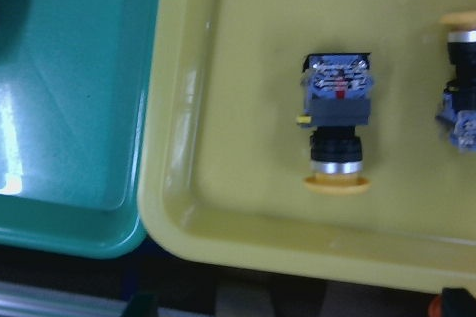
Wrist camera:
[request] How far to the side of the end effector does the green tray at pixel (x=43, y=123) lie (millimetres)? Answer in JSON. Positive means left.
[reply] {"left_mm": 140}
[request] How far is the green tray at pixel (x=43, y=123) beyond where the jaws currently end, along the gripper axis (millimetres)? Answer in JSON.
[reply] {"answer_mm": 118}
